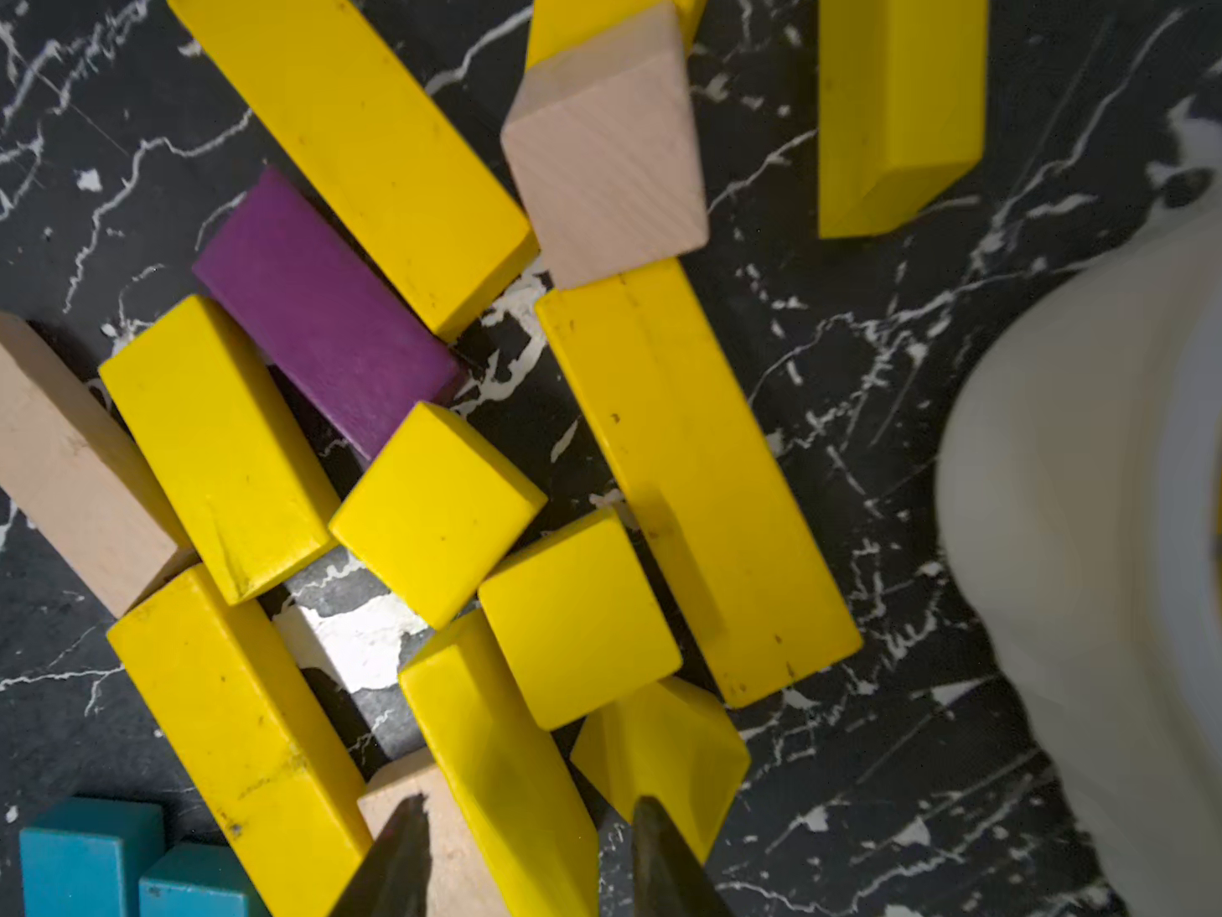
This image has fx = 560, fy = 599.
1. Before I do anything, I need to know how wide the yellow block at (199, 401) is.
Around 3.3 centimetres
2. Camera-to-white bin range?
Around 8.3 centimetres
3. How long is the yellow block at (199, 401), measured along its longest visible side?
Around 6.0 centimetres
4. Give an estimate of the distance between the white bin at (1087, 428) and the yellow block at (199, 401).
Around 16.4 centimetres
